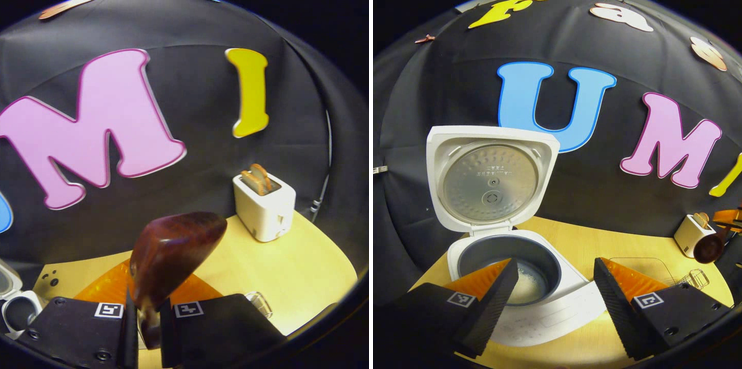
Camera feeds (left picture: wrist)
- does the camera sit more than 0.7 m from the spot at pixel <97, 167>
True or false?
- false
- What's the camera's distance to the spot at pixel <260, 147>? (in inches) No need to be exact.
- 19 in
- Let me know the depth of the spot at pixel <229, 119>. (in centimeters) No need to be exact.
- 38 cm
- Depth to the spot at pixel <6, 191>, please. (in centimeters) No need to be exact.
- 21 cm
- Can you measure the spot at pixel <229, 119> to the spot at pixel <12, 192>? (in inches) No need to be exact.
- 23 in
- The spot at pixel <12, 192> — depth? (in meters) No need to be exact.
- 0.22 m
